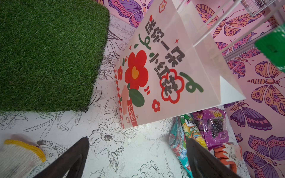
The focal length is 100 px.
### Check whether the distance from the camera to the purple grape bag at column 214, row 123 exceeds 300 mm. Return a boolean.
true

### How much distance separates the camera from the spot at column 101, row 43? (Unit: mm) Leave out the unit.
387

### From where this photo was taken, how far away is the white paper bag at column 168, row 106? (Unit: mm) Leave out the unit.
163

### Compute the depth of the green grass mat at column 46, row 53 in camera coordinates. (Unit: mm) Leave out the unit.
279

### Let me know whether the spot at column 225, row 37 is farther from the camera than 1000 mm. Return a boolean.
false

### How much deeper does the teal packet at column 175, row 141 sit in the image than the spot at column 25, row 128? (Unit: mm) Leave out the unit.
136

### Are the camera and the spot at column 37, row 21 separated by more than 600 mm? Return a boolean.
false

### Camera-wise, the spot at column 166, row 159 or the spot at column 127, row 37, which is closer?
spot at column 166, row 159

